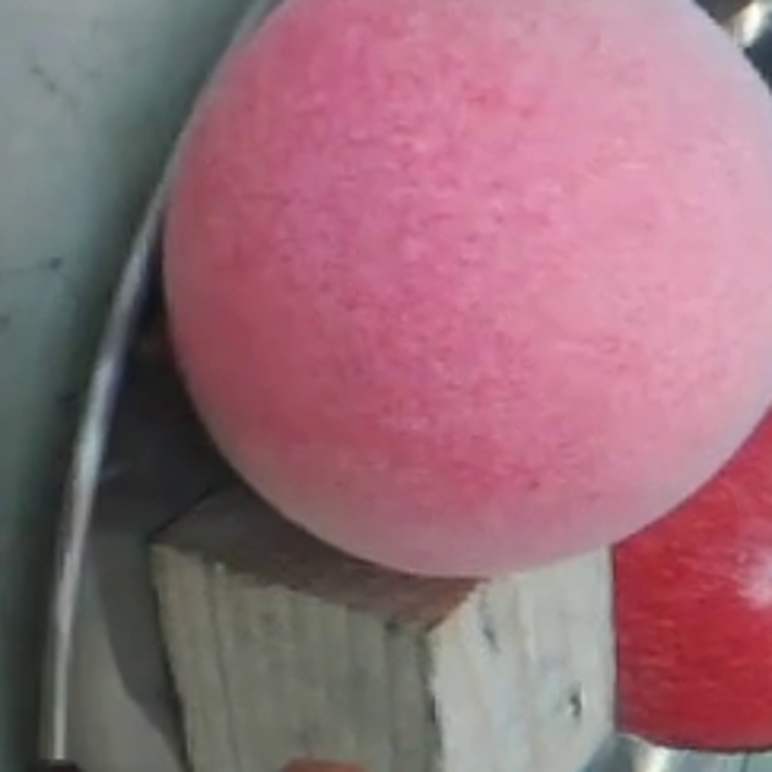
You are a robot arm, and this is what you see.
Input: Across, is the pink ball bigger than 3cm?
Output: Yes
